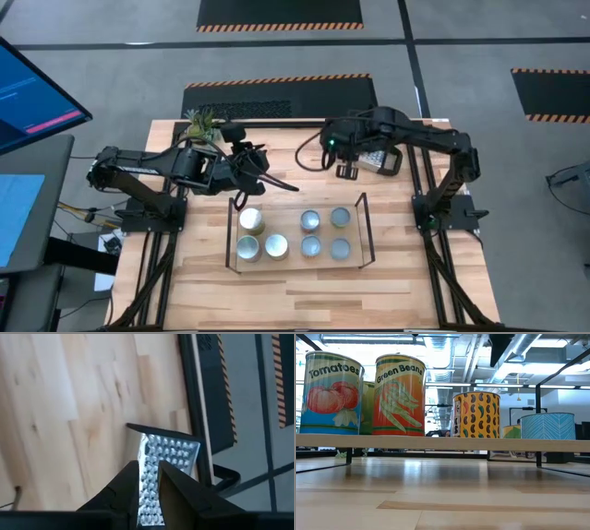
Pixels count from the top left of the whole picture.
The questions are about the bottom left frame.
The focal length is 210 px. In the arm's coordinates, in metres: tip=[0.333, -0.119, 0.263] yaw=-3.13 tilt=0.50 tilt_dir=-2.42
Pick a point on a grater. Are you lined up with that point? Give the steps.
Grater: pixel (150, 478)
Where the gripper would land: (75, 438)
Gap right in the image ≈ 0.115 m
Gap up in the image ≈ -0.066 m
Image right, in the arm's axes = (cos(yaw), sin(yaw)) = (cos(-3.13), sin(-3.13)) = (-1.000, -0.012)
Image up, in the arm's axes = (-sin(yaw), cos(yaw)) = (0.012, -1.000)
Move = gap right × image right + gap up × image up = 0.115 × (-1.000, -0.012) + (-0.066) × (0.012, -1.000) = (-0.116, 0.065) m
Target = tip + move = (0.333, -0.119) + (-0.116, 0.065) = (0.217, -0.054) m
Distance to move = √((-0.116)² + 0.065²) = 0.133 m
Lined up (within 0.02 m)? 0.133 ≥ 0.02, so no
